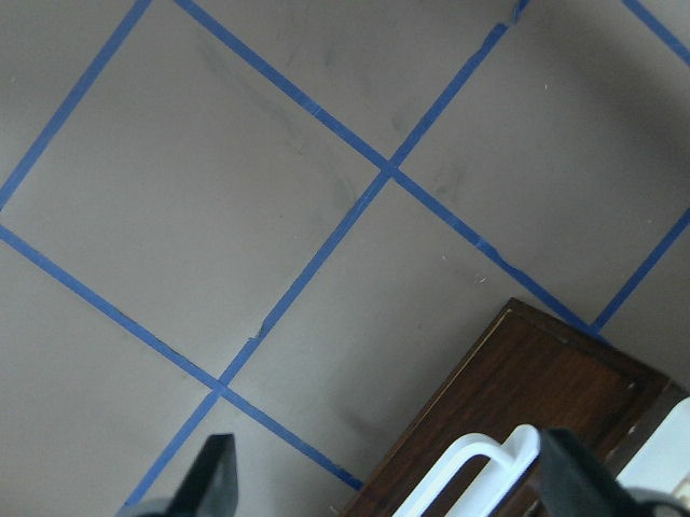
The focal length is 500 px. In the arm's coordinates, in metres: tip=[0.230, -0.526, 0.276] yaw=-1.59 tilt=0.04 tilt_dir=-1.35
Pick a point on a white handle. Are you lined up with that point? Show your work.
White handle: at (511, 458)
Where the gripper would land: (350, 298)
Error right in the picture ~ 0.086 m
Error up in the picture ~ -0.069 m
Picture right, in the arm's axes = (cos(yaw), sin(yaw)) = (cos(-1.59), sin(-1.59)) = (-0.019, -1.000)
Picture up, in the arm's axes = (-sin(yaw), cos(yaw)) = (1.000, -0.019)
Move = error right * picture right + error up * picture up = 0.086 * (-0.019, -1.000) + (-0.069) * (1.000, -0.019) = (-0.071, -0.085) m
New position = tip + move = (0.230, -0.526) + (-0.071, -0.085) = (0.159, -0.611) m
Length of the move = sqrt((-0.071)**2 + (-0.085)**2) = 0.111 m
Lined up (within 0.02 m)? 0.111 >= 0.02, so no
